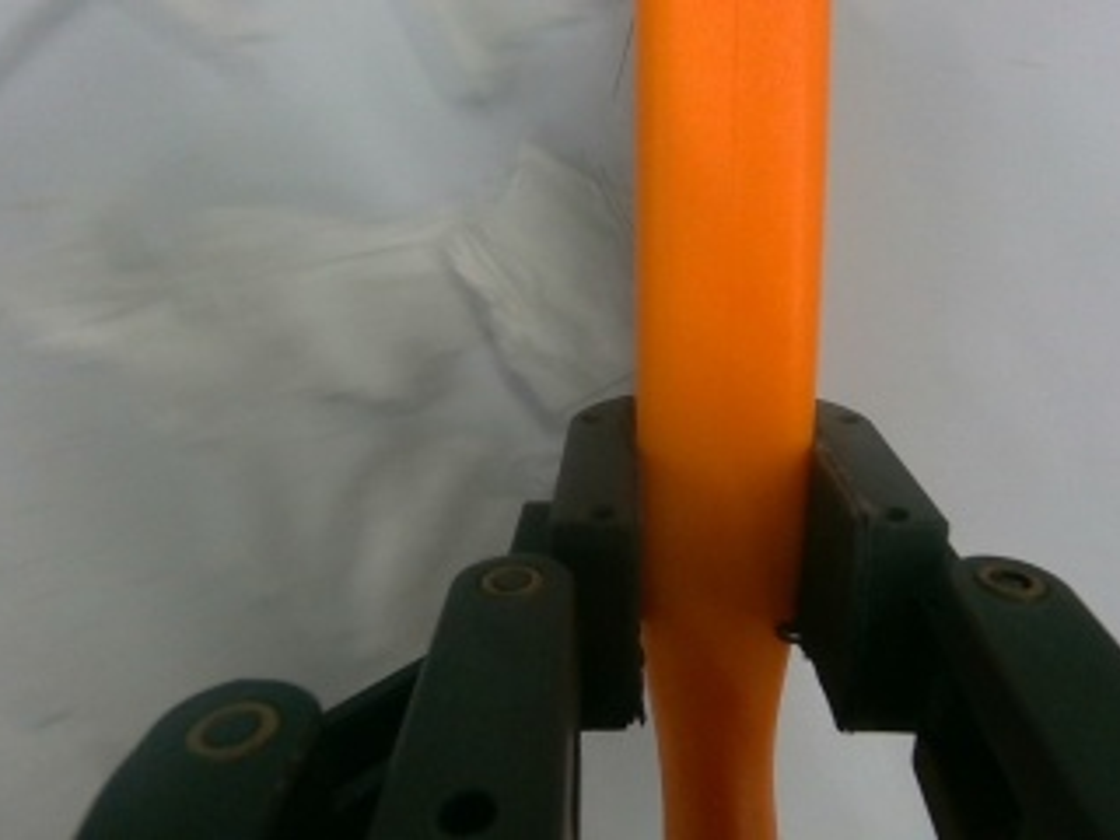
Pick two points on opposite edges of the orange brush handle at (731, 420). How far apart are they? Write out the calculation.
True span ≈ 2.0 cm
Edges: (638, 420), (810, 420)
Span in the image = 810 - 638 = 172 px
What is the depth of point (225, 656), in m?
0.151
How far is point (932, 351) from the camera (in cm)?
16.5
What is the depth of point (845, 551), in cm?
7.9
